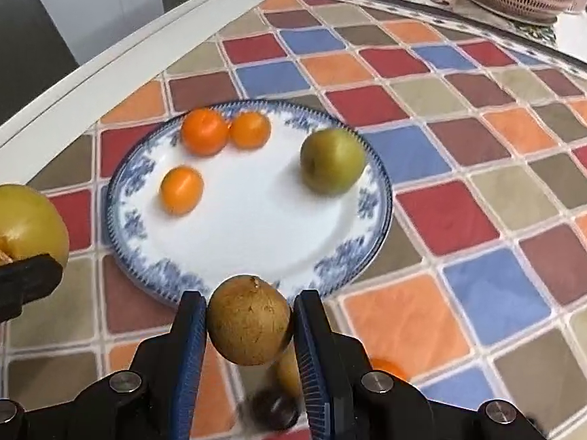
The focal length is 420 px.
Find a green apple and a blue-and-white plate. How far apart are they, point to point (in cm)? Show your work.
Green apple: pixel (331, 154), depth ≈ 29.0 cm
Blue-and-white plate: pixel (256, 221), depth ≈ 30.3 cm
Difference across the image ≈ 7.1 cm
Depth difference = 30.3 - 29.0 = 1.3 cm
Straight-line distance = √(difference across the image² + depth difference²) = √(7.1² + 1.3²) = 7.2 cm
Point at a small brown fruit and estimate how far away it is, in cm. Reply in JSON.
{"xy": [248, 319], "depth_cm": 11.4}
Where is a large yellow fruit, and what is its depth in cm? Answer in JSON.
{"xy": [11, 221], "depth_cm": 13.6}
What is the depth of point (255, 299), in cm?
11.7
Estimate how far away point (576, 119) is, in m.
0.378
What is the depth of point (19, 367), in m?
0.230
